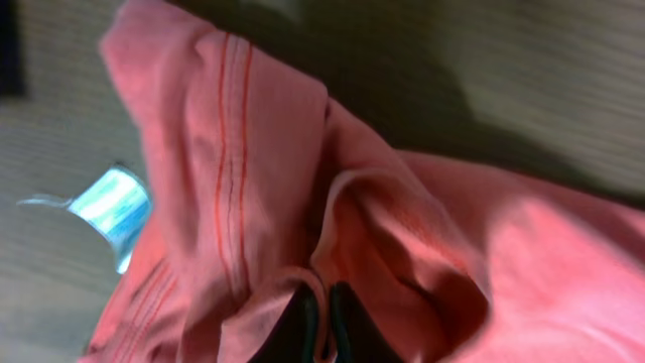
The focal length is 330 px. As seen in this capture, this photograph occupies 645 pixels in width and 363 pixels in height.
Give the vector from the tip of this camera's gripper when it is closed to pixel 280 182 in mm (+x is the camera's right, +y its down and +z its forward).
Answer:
(-13, -34, 8)

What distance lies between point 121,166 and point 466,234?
137 mm

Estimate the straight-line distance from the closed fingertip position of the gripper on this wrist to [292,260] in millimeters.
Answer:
21

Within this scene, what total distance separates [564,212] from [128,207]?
17.3 centimetres

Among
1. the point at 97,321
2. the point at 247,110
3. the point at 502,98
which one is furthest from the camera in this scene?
the point at 97,321

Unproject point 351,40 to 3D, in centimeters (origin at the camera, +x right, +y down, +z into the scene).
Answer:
(0.9, -4.7, 11.0)

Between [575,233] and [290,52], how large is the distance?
0.122 metres

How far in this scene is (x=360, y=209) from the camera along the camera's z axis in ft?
0.379

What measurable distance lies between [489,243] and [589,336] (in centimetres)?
6.7

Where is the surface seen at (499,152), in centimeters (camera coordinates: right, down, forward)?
(6.6, -1.1, 12.4)

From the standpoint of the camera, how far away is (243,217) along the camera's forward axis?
0.105 m

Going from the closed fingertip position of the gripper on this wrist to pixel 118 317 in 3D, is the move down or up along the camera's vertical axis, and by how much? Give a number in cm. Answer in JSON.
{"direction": "down", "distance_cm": 2.9}

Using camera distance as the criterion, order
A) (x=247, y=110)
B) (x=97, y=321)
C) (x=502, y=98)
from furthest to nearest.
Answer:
(x=97, y=321) → (x=502, y=98) → (x=247, y=110)

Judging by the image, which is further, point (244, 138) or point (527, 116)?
point (527, 116)

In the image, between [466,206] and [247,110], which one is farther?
[466,206]

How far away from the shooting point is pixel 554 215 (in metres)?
0.118

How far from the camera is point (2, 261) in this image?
0.505 ft

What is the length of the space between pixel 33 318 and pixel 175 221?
0.130 meters

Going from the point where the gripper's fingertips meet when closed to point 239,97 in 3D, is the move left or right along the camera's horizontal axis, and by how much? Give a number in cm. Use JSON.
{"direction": "left", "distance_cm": 2.4}

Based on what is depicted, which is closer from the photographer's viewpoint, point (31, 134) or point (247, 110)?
point (247, 110)

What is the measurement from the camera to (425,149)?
0.408 ft

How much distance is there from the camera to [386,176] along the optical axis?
0.111 metres

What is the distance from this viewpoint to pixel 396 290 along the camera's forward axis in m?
0.124

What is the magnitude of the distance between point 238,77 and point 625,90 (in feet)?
0.428

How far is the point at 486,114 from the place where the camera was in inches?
4.65

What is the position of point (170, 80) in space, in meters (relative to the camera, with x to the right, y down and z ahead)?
(-0.044, -0.029, 0.094)

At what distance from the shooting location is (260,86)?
0.309 feet
